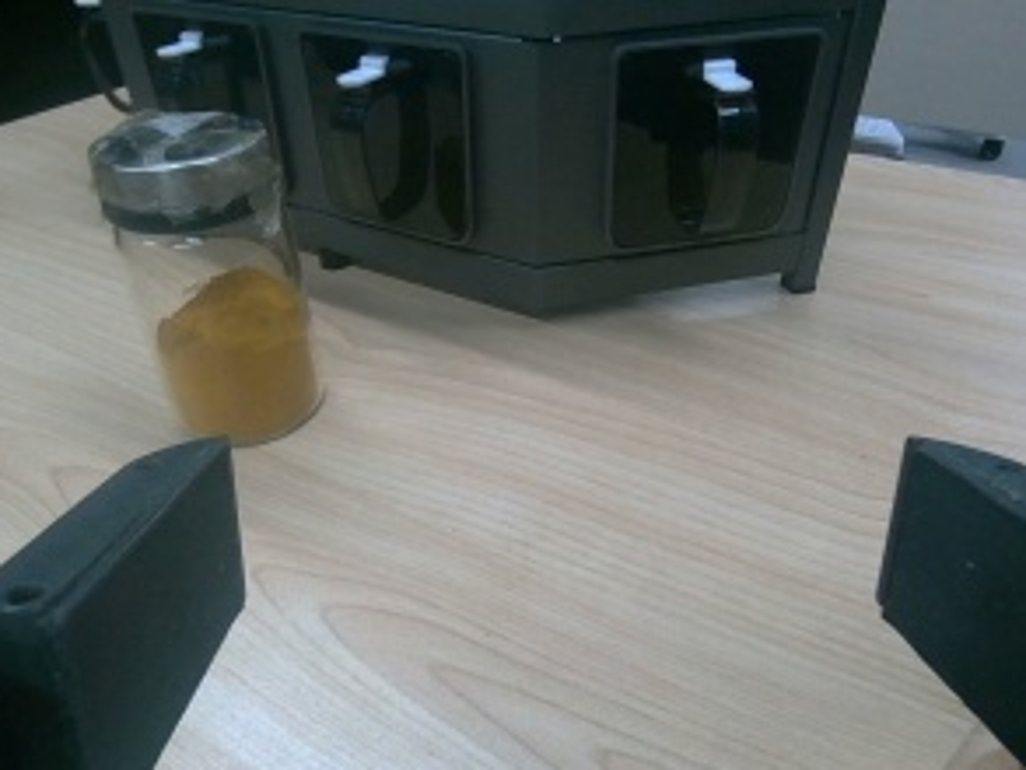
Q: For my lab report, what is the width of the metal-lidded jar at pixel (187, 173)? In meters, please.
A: 0.054
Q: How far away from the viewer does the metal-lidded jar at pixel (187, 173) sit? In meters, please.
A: 0.226
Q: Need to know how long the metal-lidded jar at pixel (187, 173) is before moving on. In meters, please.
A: 0.116
